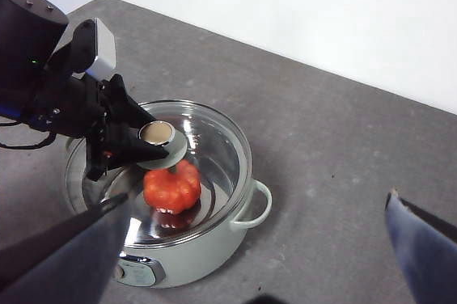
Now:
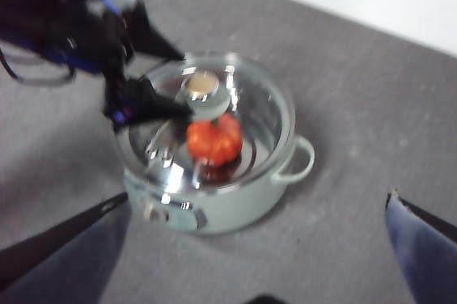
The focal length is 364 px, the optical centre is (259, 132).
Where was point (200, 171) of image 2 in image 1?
[157, 222]
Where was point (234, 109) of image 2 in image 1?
[191, 155]
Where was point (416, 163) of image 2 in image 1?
[369, 200]
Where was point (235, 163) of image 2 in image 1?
[194, 210]
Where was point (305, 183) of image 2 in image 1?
[264, 226]
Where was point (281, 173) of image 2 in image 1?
[241, 217]
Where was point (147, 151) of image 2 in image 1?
hidden
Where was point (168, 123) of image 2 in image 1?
[123, 174]
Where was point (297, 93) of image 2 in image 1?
[254, 135]
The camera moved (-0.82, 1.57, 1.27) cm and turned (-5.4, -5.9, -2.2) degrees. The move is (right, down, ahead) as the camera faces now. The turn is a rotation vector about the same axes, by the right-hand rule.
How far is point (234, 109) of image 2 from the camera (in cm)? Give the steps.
In image 1: (191, 155)
Lens distortion: small
With the camera's turn undone = (191, 155) rotated by (5.4, 5.9, 2.2) degrees = (229, 119)
Shift in y = 119 - 109 = 10 px
Pixels from centre = 119 - 132 = -13 px
Depth = (focal length · move down - pixels from centre · move ahead) / shift = (364 · 1.57 - (-13) · 1.27) / 10 = (571.48 - (-16.51)) / 10 = 587.99 / 10 = 58.8 cm
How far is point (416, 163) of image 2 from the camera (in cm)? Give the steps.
In image 1: (369, 200)
Lens distortion: small
With the camera's turn undone = (369, 200) rotated by (5.4, 5.9, 2.2) degrees = (407, 172)
Shift in x = 407 - 416 = -9 px, too small to triangulate
Estimated depth ≈ 60.0 cm
